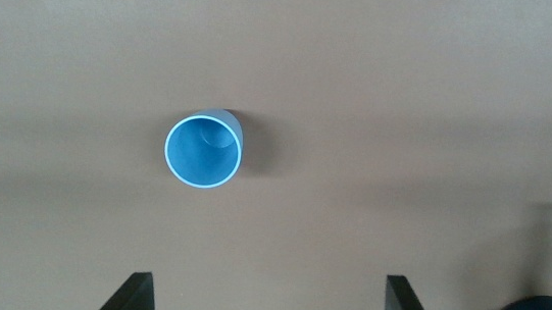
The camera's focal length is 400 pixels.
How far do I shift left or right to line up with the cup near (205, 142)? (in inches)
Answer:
4.2 inches to the left.
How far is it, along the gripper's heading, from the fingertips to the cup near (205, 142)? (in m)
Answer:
About 0.347 meters.
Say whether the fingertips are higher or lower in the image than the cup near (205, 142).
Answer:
Lower.
